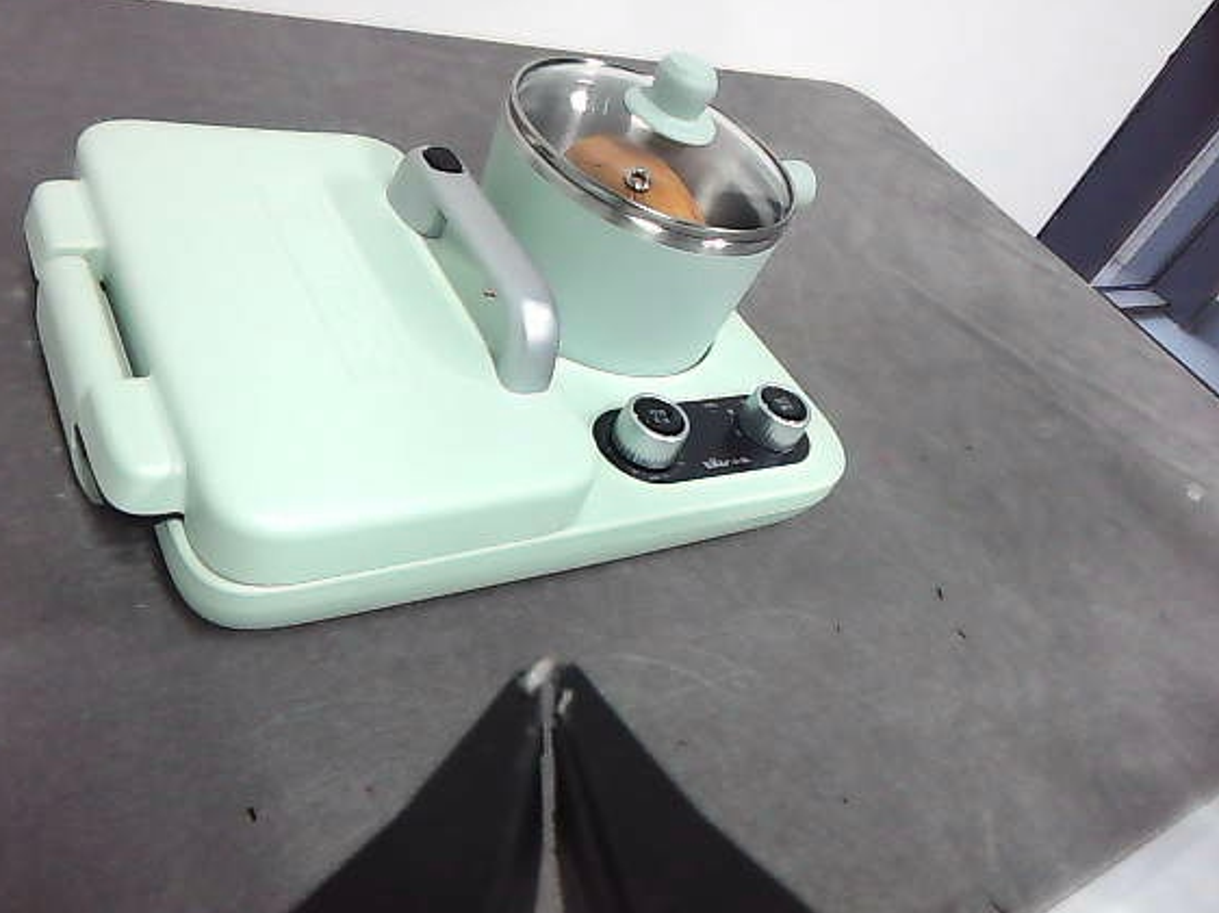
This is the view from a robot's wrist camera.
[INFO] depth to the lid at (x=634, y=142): 48.1 cm
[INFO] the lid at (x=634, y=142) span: 15.3 cm
